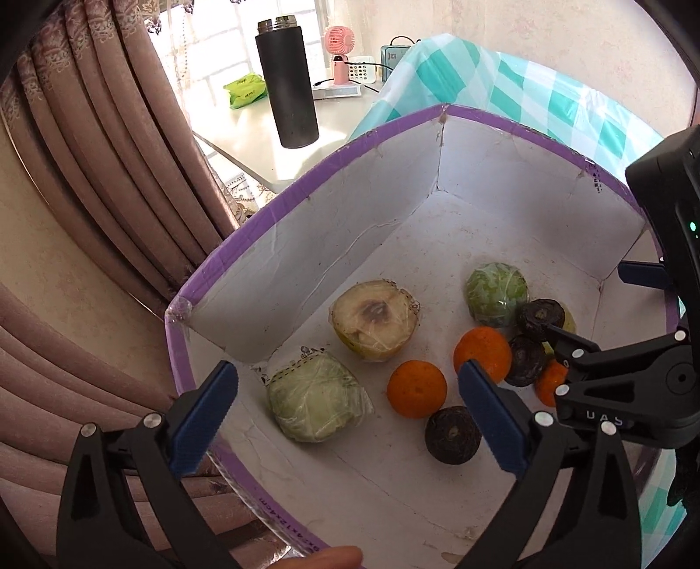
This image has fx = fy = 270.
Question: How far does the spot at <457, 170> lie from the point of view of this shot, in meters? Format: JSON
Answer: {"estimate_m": 0.274}

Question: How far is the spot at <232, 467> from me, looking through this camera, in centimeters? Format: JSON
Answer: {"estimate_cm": 8.2}

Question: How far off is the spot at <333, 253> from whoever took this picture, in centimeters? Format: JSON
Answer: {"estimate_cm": 22.9}

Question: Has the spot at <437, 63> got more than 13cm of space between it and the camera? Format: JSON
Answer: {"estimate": true}

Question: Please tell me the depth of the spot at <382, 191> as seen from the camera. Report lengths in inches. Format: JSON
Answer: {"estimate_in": 9.3}

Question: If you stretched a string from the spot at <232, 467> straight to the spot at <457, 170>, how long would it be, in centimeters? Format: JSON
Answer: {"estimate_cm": 33.0}

